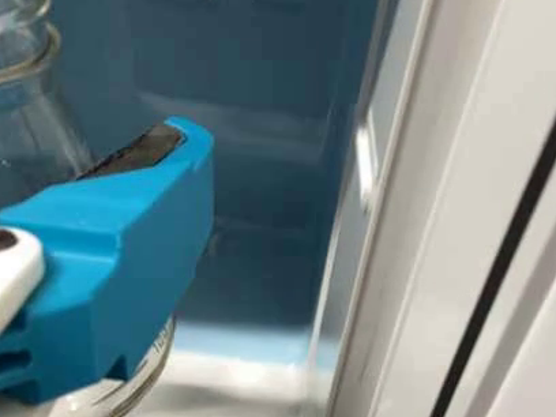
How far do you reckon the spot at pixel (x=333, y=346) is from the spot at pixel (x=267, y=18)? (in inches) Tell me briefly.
Just about 8.0 in.

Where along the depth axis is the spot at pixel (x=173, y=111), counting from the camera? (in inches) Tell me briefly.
I'd say 15.0 in.

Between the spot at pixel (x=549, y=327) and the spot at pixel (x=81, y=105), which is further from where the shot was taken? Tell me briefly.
the spot at pixel (x=81, y=105)

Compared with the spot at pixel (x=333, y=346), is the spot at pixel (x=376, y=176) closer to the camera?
Yes.

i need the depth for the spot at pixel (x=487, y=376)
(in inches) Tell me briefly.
I'd estimate 5.4 in.

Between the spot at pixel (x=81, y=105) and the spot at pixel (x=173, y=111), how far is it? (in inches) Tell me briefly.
They're about 2.3 in apart.

